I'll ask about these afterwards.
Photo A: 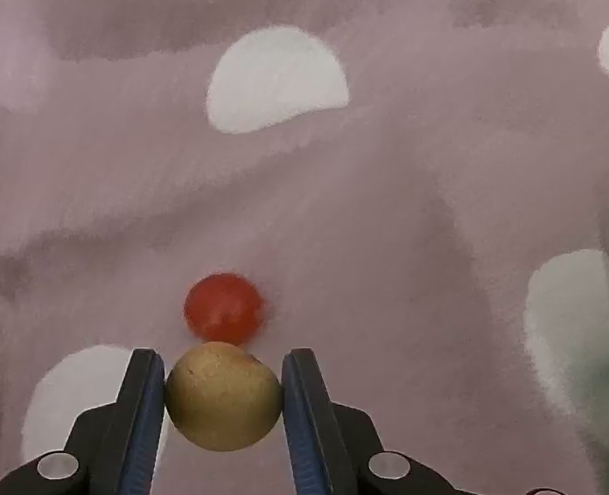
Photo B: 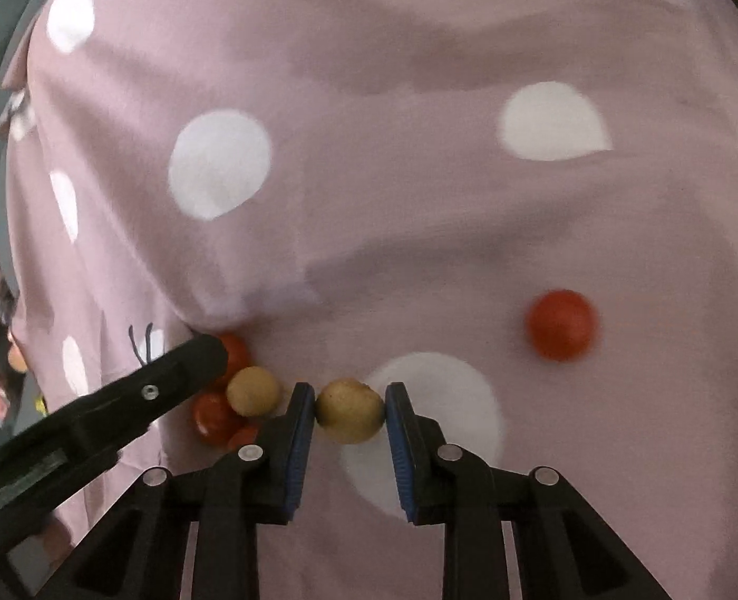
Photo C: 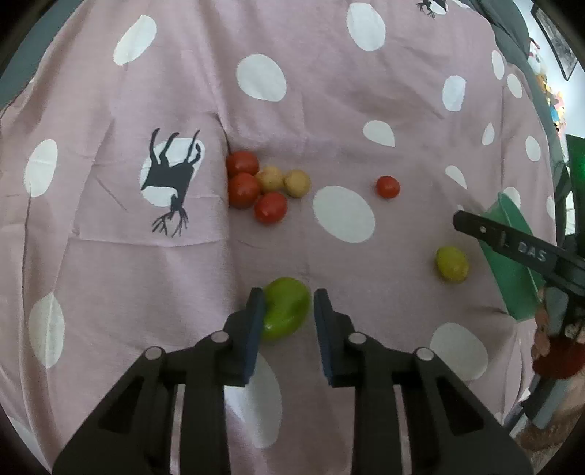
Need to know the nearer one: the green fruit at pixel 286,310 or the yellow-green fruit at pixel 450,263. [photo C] I'd say the green fruit.
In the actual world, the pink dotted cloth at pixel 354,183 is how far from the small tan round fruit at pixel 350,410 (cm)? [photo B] Around 10.7 cm, point to point.
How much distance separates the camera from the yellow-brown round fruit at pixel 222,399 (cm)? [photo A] Its depth is about 10.9 cm.
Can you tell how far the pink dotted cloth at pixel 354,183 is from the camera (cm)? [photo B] 15.5 cm, roughly.
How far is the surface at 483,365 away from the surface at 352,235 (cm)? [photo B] About 8.0 cm.
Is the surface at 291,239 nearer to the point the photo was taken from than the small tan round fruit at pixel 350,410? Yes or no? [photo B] No
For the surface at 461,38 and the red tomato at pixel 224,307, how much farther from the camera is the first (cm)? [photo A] I'd say 5.7 cm.
